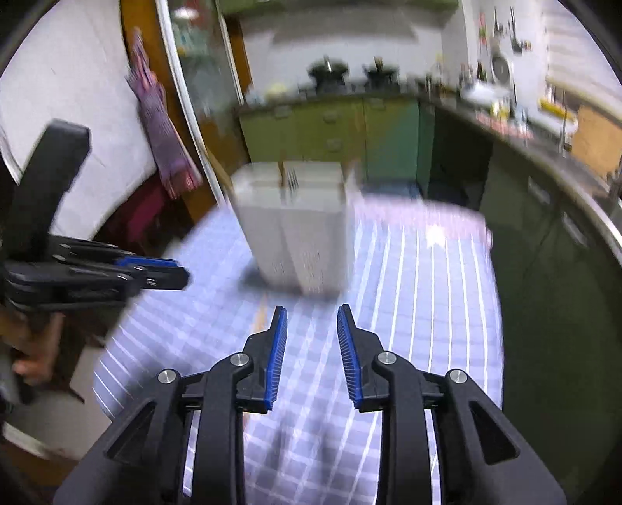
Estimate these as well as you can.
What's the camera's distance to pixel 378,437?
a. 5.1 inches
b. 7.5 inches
b
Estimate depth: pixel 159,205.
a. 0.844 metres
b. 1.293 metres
b
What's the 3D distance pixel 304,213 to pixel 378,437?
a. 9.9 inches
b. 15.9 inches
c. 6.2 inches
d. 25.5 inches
a
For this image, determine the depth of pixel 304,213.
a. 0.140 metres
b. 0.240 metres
b
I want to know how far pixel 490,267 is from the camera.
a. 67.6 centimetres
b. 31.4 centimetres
b
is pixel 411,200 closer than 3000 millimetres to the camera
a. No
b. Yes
b
